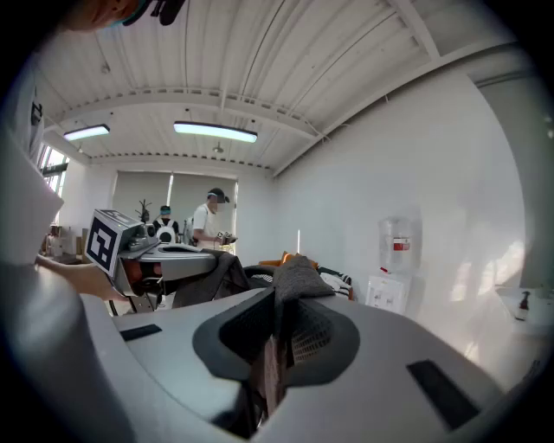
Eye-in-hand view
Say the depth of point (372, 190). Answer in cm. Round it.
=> 121 cm
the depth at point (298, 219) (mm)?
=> 2465 mm
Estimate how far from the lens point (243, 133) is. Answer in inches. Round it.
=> 59 in
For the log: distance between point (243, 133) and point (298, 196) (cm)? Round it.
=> 148 cm
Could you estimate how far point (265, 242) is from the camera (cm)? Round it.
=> 315 cm
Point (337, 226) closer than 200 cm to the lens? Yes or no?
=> Yes
